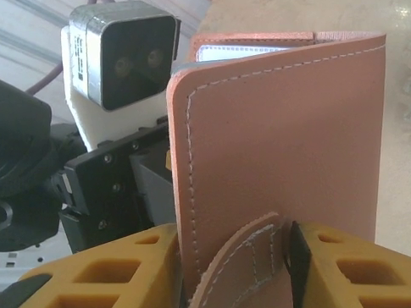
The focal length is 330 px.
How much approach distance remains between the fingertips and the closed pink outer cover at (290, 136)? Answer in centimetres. About 0.8 centimetres
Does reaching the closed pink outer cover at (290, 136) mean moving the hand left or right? Right
